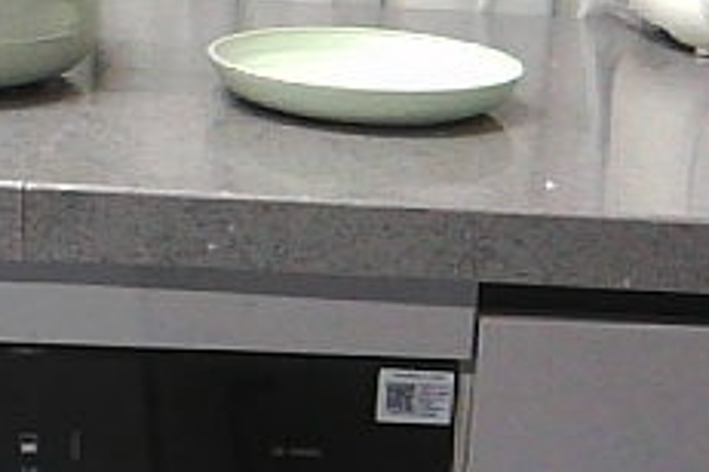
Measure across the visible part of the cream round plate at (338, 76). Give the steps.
Actual size: about 18.5 cm
Endpoints: (222, 76), (520, 76)
Apparent size = 520 - 222 = 298 px
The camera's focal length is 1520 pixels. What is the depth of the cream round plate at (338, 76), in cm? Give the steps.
Distance = focal length * actual size / apparent size = 1520 * 18.5 / 298 = 94.4 cm
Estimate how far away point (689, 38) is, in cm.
120.5
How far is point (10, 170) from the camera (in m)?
0.758
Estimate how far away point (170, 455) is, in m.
0.793
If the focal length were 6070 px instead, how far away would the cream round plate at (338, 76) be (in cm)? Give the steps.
Distance = focal length * actual size / apparent size = 6070 * 18.5 / 298 = 376.8 cm
